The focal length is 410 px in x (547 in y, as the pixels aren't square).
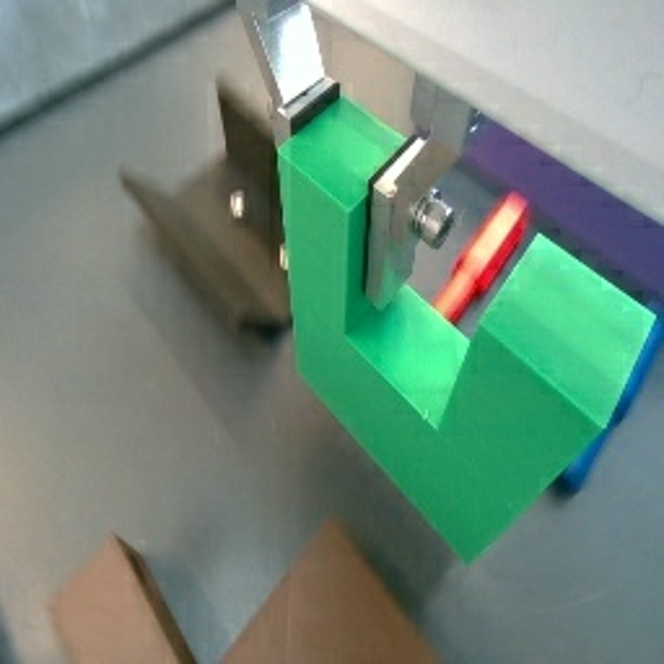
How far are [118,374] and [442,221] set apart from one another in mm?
199

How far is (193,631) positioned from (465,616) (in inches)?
4.84

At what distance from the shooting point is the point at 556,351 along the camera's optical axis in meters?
0.090

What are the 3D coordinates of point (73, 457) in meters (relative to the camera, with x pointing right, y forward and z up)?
(-0.133, 0.213, -0.050)

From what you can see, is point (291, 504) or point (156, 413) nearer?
point (291, 504)

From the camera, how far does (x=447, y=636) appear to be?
17.9cm

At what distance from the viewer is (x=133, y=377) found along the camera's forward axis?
0.765 ft

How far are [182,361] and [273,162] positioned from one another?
0.364ft

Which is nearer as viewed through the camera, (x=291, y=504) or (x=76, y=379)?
(x=291, y=504)

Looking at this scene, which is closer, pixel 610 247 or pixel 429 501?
pixel 429 501

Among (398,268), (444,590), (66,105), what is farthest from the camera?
(66,105)

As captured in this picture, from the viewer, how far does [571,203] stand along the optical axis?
0.263 meters

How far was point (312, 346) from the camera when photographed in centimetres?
17.5

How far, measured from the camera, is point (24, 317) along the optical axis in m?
0.250

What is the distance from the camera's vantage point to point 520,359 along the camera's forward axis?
91mm

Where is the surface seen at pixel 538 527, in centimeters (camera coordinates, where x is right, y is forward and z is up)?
(10.6, 19.9, -7.3)

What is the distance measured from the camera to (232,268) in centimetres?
25.3

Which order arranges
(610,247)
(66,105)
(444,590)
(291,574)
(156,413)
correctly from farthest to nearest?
(66,105), (610,247), (156,413), (444,590), (291,574)

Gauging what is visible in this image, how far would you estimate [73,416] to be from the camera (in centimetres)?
22.3

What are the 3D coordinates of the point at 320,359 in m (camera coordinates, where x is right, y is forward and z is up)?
(-0.002, 0.176, -0.009)

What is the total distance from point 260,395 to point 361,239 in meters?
0.125

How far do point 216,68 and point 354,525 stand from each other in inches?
12.71

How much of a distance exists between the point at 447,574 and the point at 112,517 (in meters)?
0.165
